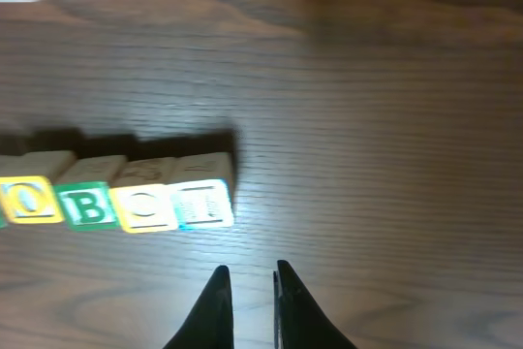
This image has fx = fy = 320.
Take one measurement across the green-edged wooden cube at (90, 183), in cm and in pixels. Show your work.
True size ~ 4.0 cm
Edge pixels: (90, 158), (90, 230)
Size in pixels = 230 - 158 = 72 px
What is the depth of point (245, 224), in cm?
20.5
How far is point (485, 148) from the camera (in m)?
0.175
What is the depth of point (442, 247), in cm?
20.9
